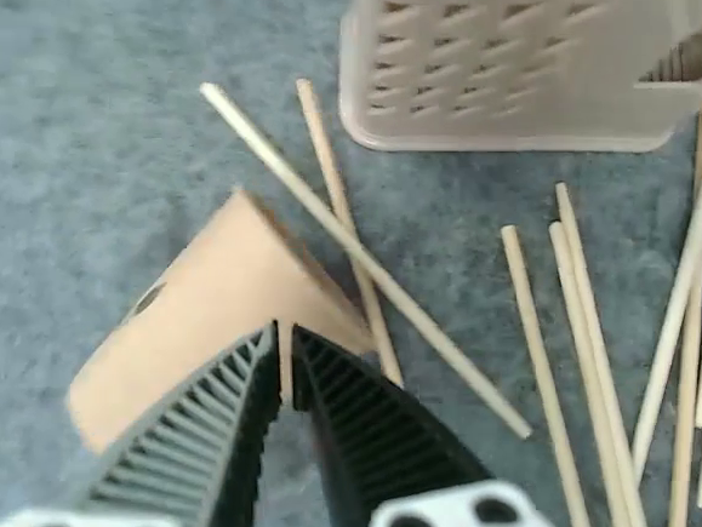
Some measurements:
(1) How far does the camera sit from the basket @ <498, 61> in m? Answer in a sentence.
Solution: Relative to the camera, the basket @ <498, 61> sits at a depth of 0.169 meters.
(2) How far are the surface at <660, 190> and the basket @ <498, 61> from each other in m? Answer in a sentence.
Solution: In the real scene, the surface at <660, 190> and the basket @ <498, 61> are separated by 0.108 meters, point to point.
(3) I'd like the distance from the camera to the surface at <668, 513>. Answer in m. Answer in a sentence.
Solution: Along the camera's viewing axis, the surface at <668, 513> is 0.207 meters out.
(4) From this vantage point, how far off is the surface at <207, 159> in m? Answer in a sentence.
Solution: The camera is separated from the surface at <207, 159> by 0.240 meters.
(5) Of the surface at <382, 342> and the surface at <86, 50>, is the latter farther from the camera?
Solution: yes
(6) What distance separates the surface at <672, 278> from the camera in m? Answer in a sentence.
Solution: Seen from the camera, the surface at <672, 278> lies at a depth of 0.223 meters.
